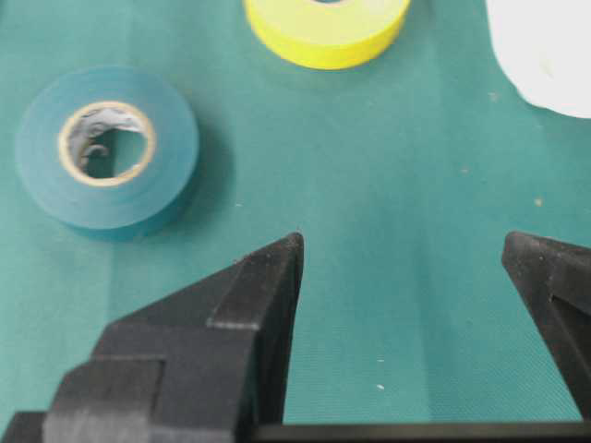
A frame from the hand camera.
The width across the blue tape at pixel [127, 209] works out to 71 millimetres.
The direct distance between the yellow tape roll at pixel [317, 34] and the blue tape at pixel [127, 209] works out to 108 millimetres.
